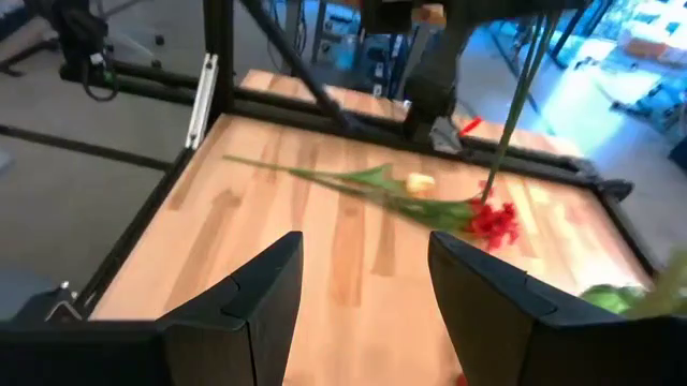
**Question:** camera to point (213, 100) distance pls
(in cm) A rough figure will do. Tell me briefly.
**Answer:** From the viewpoint of this photo, point (213, 100) is 60 cm away.

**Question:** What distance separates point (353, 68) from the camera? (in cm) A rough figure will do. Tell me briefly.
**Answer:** The distance from the camera to point (353, 68) is 254 cm.

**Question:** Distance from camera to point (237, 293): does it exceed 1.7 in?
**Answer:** Yes.

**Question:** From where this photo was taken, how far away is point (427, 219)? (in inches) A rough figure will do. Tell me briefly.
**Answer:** The z-distance from the camera to point (427, 219) is 21 in.

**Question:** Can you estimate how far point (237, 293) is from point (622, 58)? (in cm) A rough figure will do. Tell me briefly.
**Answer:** The distance separating point (622, 58) and point (237, 293) is roughly 523 cm.

